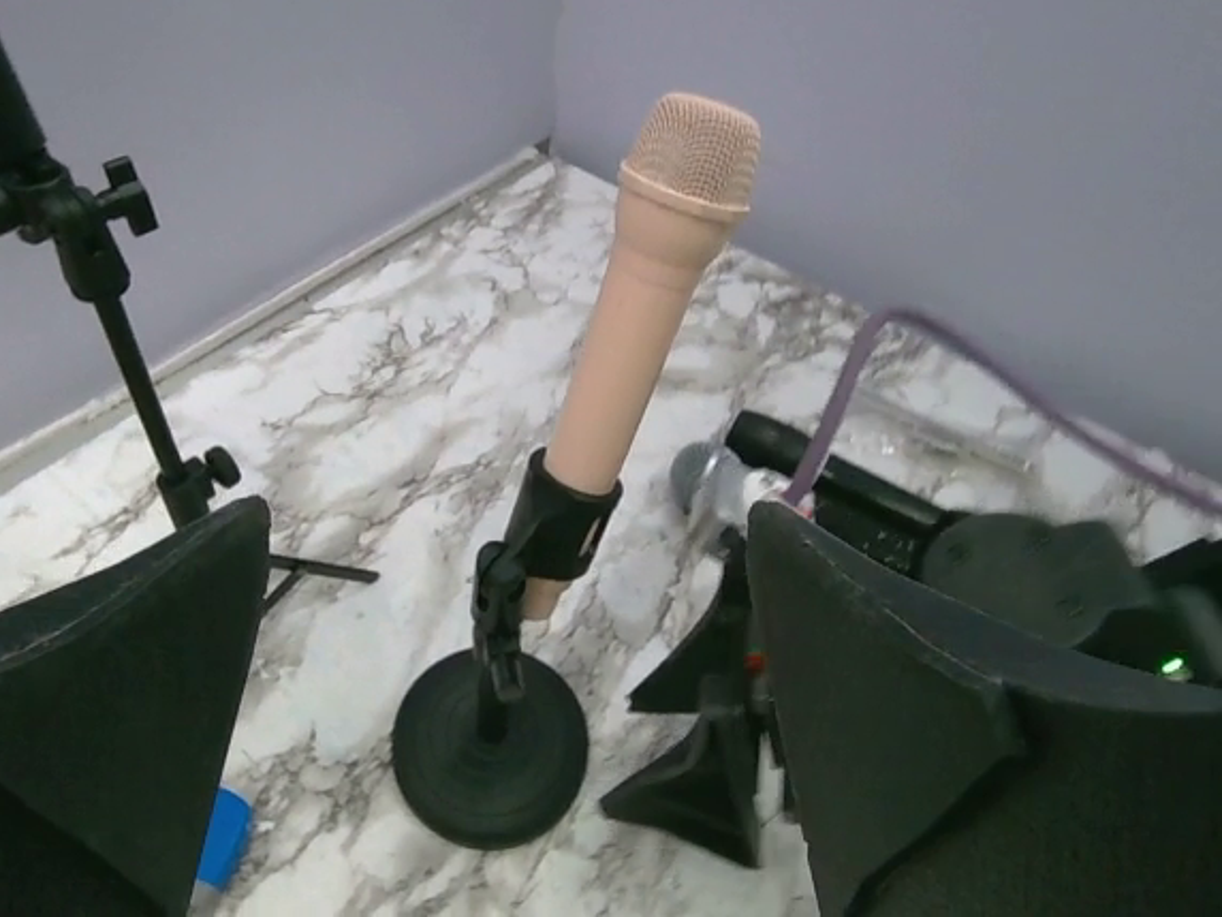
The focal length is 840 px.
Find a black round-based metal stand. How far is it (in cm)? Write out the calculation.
Pixel: (488, 768)
Opposite edges: (394, 751), (588, 751)
Size in pixels = 588 - 394 = 194 px
True size: about 10.9 cm
Depth = focal length * true size / size in pixels = 840 * 10.9 / 194 = 47.2 cm
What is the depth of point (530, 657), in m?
0.51
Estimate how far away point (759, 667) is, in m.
0.34
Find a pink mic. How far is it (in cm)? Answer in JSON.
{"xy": [688, 174], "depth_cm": 28.6}
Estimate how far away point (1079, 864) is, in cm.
6.0
